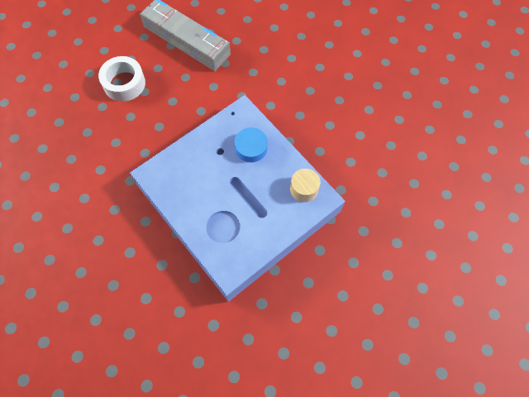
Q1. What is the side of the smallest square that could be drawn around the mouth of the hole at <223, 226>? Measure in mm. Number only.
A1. 32

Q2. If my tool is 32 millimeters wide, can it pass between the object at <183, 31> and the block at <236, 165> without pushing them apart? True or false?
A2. True.

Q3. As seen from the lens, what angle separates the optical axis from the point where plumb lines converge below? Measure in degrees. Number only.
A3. 22

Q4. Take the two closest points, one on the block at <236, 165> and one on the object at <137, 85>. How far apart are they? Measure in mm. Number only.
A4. 90

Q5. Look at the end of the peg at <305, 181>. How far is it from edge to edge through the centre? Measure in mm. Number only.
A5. 27

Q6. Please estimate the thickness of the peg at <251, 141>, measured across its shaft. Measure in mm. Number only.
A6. 33

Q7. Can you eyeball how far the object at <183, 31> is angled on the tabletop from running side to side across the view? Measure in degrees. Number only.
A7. 36

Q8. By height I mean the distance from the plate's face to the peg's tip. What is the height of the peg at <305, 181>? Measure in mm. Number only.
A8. 18

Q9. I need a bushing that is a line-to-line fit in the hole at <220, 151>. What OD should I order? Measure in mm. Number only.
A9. 8

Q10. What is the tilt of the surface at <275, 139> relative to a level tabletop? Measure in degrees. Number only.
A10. 0

